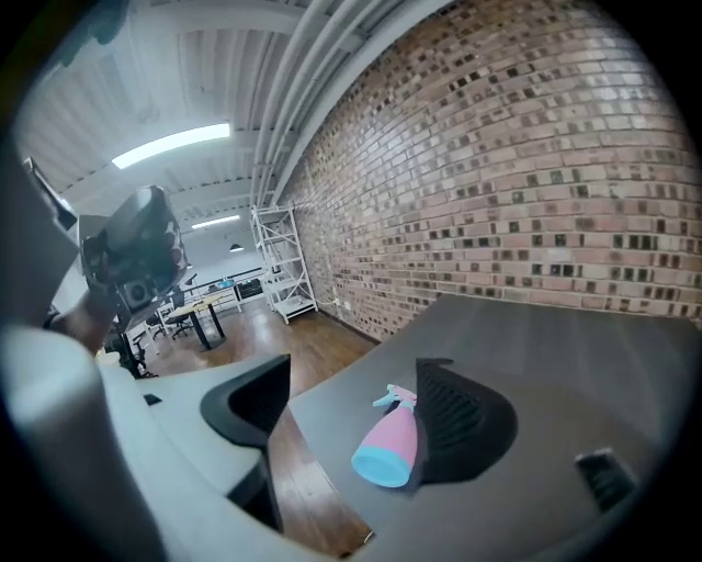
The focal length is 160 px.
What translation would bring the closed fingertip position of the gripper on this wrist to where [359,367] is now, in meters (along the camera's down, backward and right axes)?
(0.213, -0.331, 0.030)

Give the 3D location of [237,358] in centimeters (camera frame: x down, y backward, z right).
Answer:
(111.1, -179.7, -151.6)

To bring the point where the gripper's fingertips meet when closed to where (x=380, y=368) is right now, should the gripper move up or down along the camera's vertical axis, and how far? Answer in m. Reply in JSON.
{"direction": "down", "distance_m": 0.205}

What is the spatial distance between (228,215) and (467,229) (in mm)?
5376

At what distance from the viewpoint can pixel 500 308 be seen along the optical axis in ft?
1.65

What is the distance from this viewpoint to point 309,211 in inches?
82.14

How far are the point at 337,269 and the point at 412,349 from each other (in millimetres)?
1502

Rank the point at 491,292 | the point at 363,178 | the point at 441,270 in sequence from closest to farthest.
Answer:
the point at 491,292 < the point at 441,270 < the point at 363,178

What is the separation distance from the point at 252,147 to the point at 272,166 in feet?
1.41

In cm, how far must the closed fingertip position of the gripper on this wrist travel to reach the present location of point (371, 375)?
36.4

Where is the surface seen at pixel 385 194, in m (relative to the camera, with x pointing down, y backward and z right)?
(-0.545, -1.036, 0.233)

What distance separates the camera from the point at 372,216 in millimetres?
1201

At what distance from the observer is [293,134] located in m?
1.83

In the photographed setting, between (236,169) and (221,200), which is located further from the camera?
(221,200)

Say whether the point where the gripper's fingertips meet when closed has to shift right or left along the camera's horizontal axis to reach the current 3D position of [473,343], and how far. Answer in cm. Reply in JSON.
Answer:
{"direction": "right", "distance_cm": 36.9}

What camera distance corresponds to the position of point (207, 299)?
2215 millimetres

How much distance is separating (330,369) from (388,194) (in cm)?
156.7

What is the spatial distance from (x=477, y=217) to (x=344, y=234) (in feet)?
3.77

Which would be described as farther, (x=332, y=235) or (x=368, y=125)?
(x=332, y=235)

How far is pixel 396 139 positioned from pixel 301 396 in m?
1.29

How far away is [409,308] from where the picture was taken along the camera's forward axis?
1.16 metres

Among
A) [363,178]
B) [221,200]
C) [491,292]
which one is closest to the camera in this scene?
[491,292]

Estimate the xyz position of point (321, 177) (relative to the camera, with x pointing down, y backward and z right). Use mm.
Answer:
(-1064, -1617, -317)

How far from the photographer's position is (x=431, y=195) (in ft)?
2.58

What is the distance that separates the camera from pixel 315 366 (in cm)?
152.7

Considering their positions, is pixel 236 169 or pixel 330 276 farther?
pixel 236 169

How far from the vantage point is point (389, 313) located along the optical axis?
134.9cm
